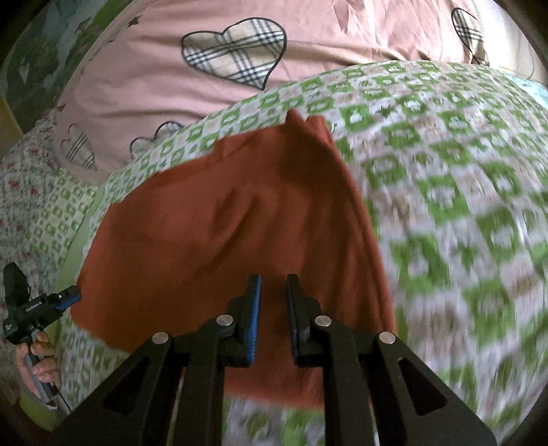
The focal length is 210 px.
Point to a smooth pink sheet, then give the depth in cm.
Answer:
(164, 89), 34.5 cm

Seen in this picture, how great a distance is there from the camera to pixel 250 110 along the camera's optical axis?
1.121 feet

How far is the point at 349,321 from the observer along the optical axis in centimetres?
10.2

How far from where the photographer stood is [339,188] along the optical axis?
15.1 cm

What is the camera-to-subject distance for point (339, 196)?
0.149 meters

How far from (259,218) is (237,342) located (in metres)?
0.124

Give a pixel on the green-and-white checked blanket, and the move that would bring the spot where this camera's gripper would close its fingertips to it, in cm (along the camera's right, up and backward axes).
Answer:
[445, 191], offset (14.0, 6.4, 0.2)

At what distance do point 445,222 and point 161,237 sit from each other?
0.988ft

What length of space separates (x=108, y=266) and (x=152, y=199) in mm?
136

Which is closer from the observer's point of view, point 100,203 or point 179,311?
point 179,311

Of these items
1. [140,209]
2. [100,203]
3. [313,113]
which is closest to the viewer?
[313,113]

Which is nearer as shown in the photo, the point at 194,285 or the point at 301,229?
the point at 301,229

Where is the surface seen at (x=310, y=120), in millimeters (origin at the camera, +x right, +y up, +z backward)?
(42, 115, -207)

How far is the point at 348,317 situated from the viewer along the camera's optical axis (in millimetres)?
103

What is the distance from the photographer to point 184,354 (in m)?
0.064

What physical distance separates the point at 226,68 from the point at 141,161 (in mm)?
303

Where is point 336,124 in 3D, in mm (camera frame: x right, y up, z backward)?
(79, 125, -228)

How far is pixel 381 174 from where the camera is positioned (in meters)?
0.167

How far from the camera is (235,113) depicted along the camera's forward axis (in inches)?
14.09

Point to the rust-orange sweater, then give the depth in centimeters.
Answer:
(219, 236), 20.3 centimeters
